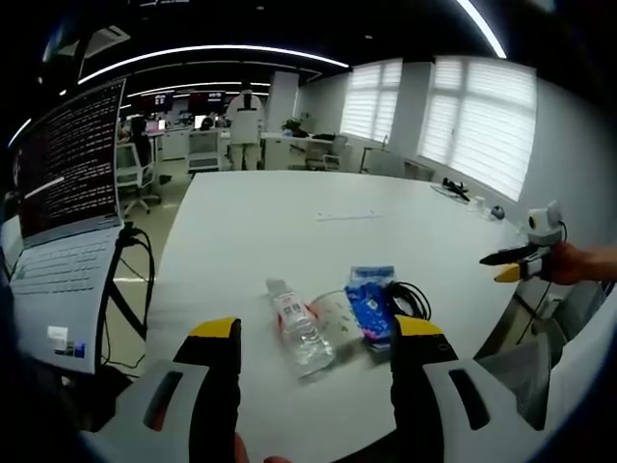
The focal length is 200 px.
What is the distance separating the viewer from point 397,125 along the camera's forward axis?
300.3 cm

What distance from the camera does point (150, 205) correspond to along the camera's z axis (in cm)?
206.7

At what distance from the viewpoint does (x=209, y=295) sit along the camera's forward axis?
1.085ft

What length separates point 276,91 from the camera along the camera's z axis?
498.4 centimetres

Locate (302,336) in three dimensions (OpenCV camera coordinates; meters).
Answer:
(-0.021, 0.163, 0.285)

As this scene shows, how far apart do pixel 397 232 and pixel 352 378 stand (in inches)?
20.53

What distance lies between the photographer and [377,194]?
3.322 feet

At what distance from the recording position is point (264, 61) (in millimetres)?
3990

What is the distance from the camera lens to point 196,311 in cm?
29.3

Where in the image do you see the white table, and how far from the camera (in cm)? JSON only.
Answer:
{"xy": [289, 222], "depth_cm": 61.6}

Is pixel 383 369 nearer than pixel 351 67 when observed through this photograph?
Yes

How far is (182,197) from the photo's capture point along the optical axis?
7.898 feet

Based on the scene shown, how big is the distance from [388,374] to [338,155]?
3.434 metres

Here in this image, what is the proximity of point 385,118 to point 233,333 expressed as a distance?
13.405 ft

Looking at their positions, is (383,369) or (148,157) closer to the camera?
(383,369)

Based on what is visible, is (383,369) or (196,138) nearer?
(383,369)

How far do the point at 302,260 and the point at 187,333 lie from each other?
0.294 metres

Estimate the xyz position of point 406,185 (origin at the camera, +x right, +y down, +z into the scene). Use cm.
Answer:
(65.3, -32.2, 134.9)
